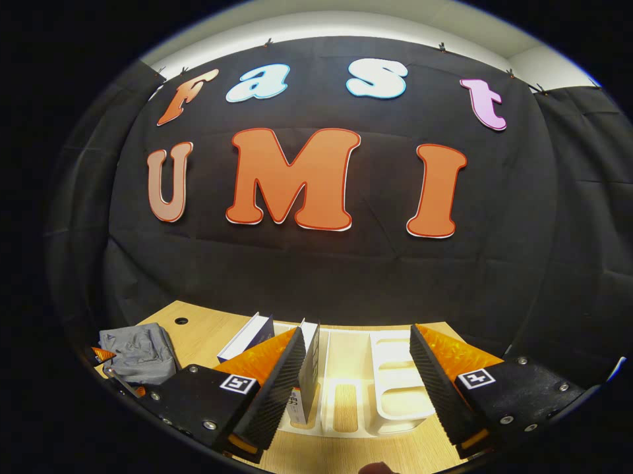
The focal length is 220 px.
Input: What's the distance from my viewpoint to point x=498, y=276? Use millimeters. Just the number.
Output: 566
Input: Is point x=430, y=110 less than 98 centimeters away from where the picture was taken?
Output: Yes
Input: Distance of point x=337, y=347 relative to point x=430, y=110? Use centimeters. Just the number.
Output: 80.2
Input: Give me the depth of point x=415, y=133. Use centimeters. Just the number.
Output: 50.3
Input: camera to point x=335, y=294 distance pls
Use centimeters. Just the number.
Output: 65.3
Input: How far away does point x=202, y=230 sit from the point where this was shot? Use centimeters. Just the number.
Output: 65.2
